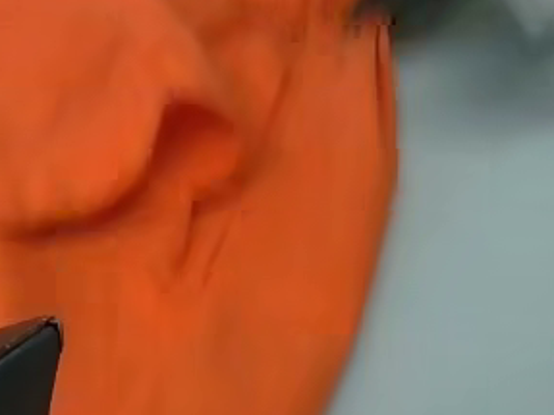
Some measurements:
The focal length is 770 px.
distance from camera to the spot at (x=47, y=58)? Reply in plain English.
Relative to the camera, the spot at (x=47, y=58) sits at a depth of 321mm.
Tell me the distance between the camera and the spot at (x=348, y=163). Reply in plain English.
The spot at (x=348, y=163) sits 286mm from the camera.
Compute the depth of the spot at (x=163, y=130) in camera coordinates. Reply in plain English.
From the lens, the spot at (x=163, y=130) is about 295mm away.
